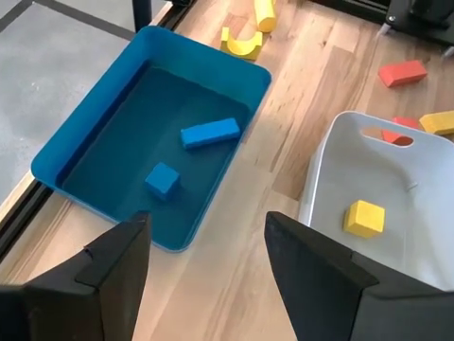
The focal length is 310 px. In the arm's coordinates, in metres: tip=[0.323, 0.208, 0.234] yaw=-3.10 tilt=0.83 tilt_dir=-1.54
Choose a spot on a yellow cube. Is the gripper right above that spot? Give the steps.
Yellow cube: at (365, 216)
Going straight down, the gripper lands at: (193, 296)
Offset right in the picture ~ 0.192 m
Offset up in the picture ~ 0.080 m
Picture right, in the arm's axes = (cos(yaw), sin(yaw)) = (cos(-3.10), sin(-3.10)) = (-0.999, -0.042)
Picture up, in the arm's axes = (-sin(yaw), cos(yaw)) = (0.042, -0.999)
Move = offset right * picture right + offset up * picture up = 0.192 * (-0.999, -0.042) + 0.080 * (0.042, -0.999) = (-0.188, -0.088) m
Goal = tip + move = (0.323, 0.208) + (-0.188, -0.088) = (0.135, 0.120) m
Distance to move = sqrt((-0.188)**2 + (-0.088)**2) = 0.208 m
Lined up (within 0.02 m)? 0.208 >= 0.02, so no
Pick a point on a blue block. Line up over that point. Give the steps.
Blue block: at (209, 133)
Going straight down, the gripper lands at: (193, 296)
Offset right in the picture ~ 0.022 m
Offset up in the picture ~ 0.194 m
Picture right, in the arm's axes = (cos(yaw), sin(yaw)) = (cos(-3.10), sin(-3.10)) = (-0.999, -0.042)
Picture up, in the arm's axes = (-sin(yaw), cos(yaw)) = (0.042, -0.999)
Move = offset right * picture right + offset up * picture up = 0.022 * (-0.999, -0.042) + 0.194 * (0.042, -0.999) = (-0.014, -0.195) m
Goal = tip + move = (0.323, 0.208) + (-0.014, -0.195) = (0.309, 0.013) m
Distance to move = sqrt((-0.014)**2 + (-0.195)**2) = 0.196 m
Lined up to begin with (within 0.02 m)? 0.196 >= 0.02, so no
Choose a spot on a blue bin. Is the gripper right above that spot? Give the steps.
Blue bin: at (176, 85)
Going straight down, the gripper lands at: (193, 296)
Offset right in the picture ~ -0.022 m
Offset up in the picture ~ 0.285 m
Picture right, in the arm's axes = (cos(yaw), sin(yaw)) = (cos(-3.10), sin(-3.10)) = (-0.999, -0.042)
Picture up, in the arm's axes = (-sin(yaw), cos(yaw)) = (0.042, -0.999)
Move = offset right * picture right + offset up * picture up = -0.022 * (-0.999, -0.042) + 0.285 * (0.042, -0.999) = (0.034, -0.284) m
Goal = tip + move = (0.323, 0.208) + (0.034, -0.284) = (0.357, -0.076) m
Distance to move = sqrt(0.034**2 + (-0.284)**2) = 0.286 m
Lined up (within 0.02 m)? 0.286 >= 0.02, so no
